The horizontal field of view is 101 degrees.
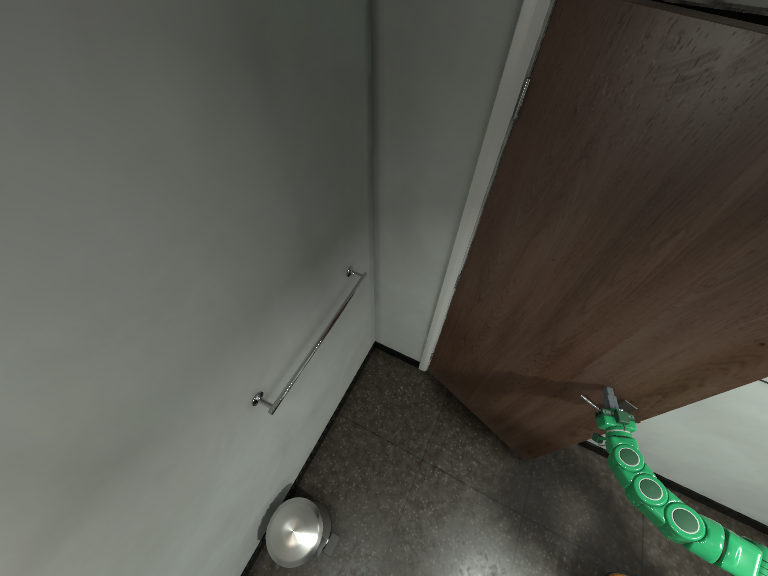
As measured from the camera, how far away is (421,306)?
1.650 m

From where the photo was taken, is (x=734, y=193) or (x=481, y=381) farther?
(x=481, y=381)

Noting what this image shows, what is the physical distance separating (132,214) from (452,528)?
79.71 inches

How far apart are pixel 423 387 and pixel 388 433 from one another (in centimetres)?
37.5

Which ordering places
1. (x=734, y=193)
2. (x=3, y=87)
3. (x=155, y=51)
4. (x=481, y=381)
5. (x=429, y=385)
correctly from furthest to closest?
(x=429, y=385)
(x=481, y=381)
(x=734, y=193)
(x=155, y=51)
(x=3, y=87)

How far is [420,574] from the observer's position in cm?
161.2

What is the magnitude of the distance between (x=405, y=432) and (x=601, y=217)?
166.7 cm

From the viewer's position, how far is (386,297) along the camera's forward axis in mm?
1745

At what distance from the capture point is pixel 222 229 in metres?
0.618

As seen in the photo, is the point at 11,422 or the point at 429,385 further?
the point at 429,385

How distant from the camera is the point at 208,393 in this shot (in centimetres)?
77.3

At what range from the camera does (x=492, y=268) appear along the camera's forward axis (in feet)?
3.850

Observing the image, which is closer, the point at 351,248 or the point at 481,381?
the point at 351,248

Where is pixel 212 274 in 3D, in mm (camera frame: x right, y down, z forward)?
(-343, -27, 639)

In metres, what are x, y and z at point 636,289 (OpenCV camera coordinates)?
(0.654, 0.004, 0.827)

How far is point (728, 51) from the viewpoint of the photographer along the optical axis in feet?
1.656

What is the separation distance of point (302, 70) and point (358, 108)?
0.271m

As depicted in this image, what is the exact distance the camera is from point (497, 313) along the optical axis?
130.1cm

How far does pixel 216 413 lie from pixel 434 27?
109.1cm

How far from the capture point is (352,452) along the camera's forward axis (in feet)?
6.318

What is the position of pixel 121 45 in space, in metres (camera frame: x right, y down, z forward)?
(-0.308, -0.284, 0.374)

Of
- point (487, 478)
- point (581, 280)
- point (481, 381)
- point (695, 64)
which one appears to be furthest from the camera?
point (487, 478)

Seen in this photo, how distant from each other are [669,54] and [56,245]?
38.40 inches
